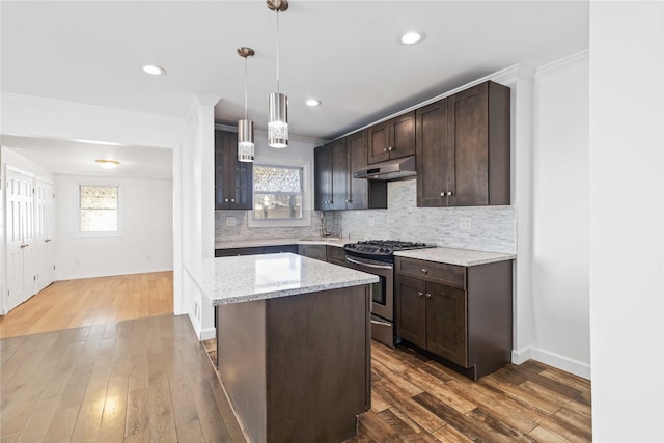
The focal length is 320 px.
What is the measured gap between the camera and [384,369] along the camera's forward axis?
8.59 ft

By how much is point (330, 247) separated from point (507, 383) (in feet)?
7.56

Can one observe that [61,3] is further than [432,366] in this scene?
No

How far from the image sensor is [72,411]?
2.09 meters

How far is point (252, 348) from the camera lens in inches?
68.1

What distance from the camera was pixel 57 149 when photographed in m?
4.50

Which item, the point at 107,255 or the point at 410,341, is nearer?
the point at 410,341

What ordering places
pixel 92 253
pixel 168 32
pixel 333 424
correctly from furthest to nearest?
1. pixel 92 253
2. pixel 168 32
3. pixel 333 424

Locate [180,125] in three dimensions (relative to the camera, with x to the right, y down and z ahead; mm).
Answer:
(-1882, -1195, 3963)

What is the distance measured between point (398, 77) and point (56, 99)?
11.1 ft

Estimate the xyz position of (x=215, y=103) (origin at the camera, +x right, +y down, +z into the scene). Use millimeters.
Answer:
(-1191, -1207, 3266)

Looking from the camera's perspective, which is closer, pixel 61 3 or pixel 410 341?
pixel 61 3

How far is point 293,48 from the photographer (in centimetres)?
231

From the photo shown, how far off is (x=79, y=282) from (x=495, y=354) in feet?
24.4

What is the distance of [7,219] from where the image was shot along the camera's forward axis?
4.30 meters

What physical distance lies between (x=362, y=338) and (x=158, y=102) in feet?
10.4

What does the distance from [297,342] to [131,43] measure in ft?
7.51

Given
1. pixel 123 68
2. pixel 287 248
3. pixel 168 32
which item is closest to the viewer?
pixel 168 32

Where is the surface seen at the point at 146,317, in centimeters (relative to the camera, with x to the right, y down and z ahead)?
(-234, 122, 405)

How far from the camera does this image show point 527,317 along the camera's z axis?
2754 mm

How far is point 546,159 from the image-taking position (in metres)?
2.64

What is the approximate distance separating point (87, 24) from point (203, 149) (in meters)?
1.37

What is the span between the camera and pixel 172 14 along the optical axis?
1908mm
